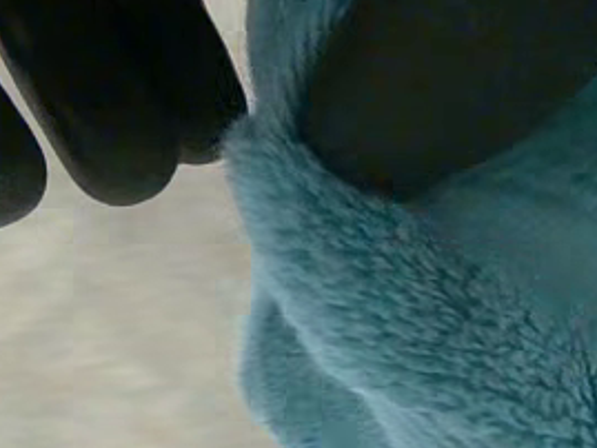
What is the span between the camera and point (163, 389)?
0.62 metres

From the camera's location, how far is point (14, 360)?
0.58 m

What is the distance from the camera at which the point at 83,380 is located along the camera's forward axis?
59.9 cm

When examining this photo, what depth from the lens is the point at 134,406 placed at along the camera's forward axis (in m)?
0.61

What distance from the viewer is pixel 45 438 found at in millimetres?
587

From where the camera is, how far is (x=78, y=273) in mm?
607

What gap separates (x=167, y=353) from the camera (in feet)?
2.04
